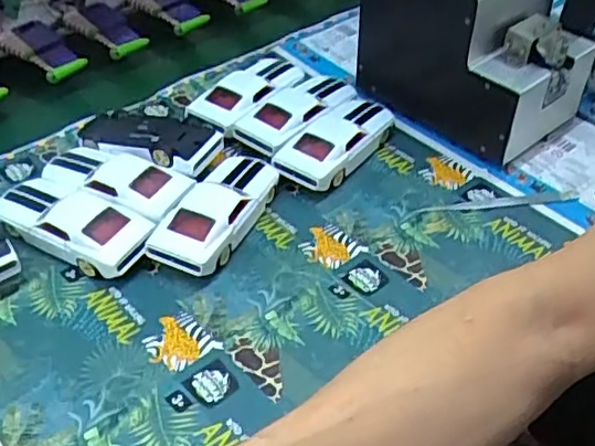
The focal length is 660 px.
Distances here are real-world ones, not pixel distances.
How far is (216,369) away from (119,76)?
429 mm

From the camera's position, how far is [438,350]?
36.4 centimetres

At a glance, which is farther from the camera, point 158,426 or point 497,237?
point 497,237

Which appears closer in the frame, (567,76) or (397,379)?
(397,379)

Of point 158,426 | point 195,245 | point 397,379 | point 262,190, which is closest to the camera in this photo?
point 397,379

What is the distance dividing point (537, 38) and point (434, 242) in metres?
0.192

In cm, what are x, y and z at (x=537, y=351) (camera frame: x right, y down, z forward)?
(13.5, 7.2, 36.7)

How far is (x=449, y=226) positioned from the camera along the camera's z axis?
531mm

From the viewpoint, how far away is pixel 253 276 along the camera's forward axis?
19.58 inches

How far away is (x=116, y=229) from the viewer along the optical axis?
1.637ft

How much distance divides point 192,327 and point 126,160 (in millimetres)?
167

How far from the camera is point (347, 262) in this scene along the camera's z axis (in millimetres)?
507

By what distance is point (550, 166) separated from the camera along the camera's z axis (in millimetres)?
583

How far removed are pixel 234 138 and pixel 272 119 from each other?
0.039 meters

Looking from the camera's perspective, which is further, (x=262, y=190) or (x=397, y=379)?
(x=262, y=190)

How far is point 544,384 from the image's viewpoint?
36.7 centimetres

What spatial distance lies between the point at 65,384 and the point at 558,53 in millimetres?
464

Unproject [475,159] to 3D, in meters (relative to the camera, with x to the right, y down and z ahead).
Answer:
(0.160, -0.057, 0.593)

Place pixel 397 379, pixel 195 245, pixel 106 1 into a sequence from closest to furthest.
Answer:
pixel 397 379 → pixel 195 245 → pixel 106 1

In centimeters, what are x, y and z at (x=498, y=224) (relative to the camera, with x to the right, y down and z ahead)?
(16.3, 0.1, 53.4)

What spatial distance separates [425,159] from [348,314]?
191mm

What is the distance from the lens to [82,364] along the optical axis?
1.447 feet

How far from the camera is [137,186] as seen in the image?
1.723 ft
